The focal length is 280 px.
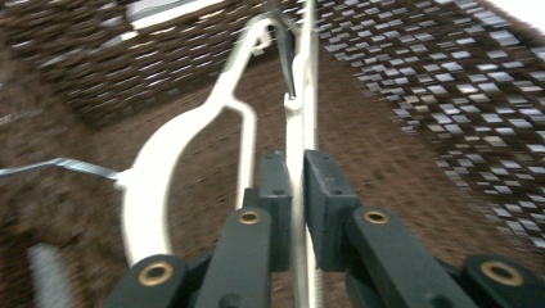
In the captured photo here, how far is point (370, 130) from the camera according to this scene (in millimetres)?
243

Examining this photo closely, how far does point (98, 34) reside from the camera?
0.203 m

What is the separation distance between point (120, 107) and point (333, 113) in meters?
0.194

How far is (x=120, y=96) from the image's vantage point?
0.245 metres

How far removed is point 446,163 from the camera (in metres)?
0.223

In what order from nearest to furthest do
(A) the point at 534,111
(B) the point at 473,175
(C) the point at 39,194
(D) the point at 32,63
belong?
(C) the point at 39,194, (A) the point at 534,111, (D) the point at 32,63, (B) the point at 473,175

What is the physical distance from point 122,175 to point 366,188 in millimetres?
200

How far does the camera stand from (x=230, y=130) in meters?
0.252

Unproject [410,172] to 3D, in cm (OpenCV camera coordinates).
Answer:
(11.1, 1.6, 22.1)

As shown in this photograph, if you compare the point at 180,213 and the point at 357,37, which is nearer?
the point at 180,213

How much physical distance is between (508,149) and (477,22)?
0.086 meters

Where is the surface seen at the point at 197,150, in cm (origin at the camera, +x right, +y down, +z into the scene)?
(-6.5, -0.2, 24.4)

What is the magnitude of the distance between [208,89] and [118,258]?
0.170 m

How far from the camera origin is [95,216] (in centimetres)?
18.3

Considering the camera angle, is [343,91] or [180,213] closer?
[180,213]

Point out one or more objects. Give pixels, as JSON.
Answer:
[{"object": "white hanger", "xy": [175, 135]}]

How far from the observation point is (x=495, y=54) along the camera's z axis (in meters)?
0.164

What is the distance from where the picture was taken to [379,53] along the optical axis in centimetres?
23.9
